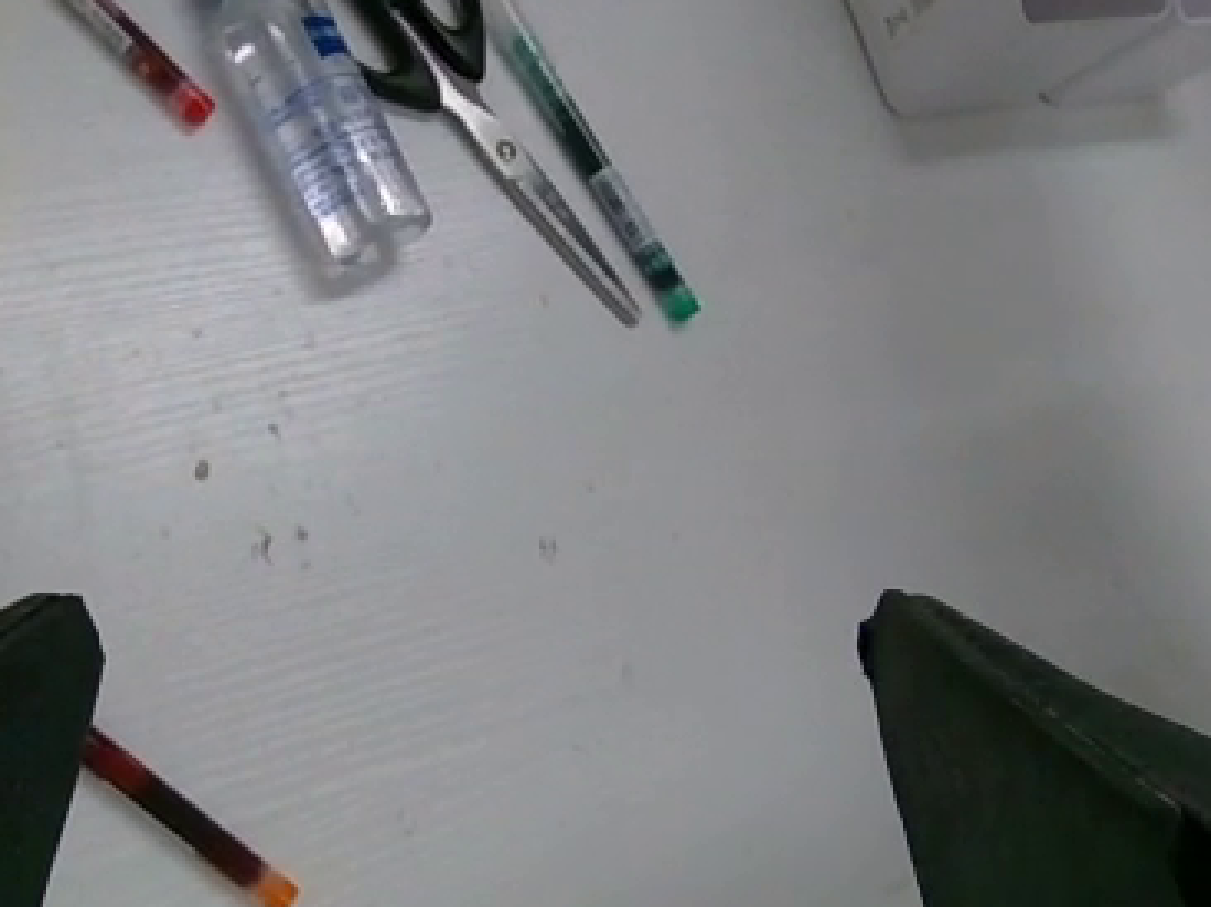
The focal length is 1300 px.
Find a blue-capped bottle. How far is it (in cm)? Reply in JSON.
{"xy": [319, 127], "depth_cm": 37.3}
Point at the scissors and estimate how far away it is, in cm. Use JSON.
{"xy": [431, 71], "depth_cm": 41.9}
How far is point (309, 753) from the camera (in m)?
0.35
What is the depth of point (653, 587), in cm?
41.6
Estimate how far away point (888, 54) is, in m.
0.52
